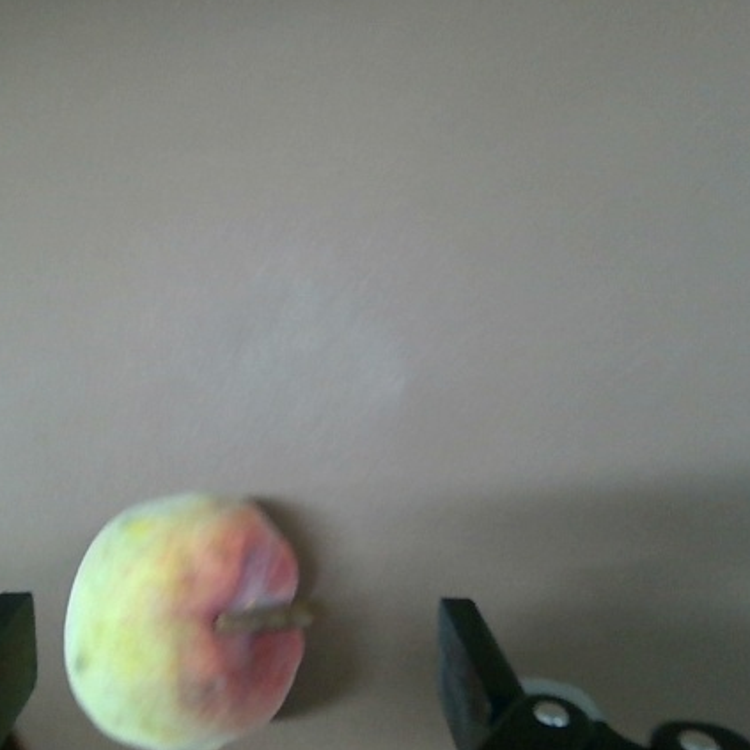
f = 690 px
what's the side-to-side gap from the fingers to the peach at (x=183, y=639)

left 1.8 centimeters

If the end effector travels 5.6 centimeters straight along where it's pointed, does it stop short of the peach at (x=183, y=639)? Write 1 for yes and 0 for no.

0

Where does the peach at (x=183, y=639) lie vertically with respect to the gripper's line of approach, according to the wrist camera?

down 2.1 centimeters

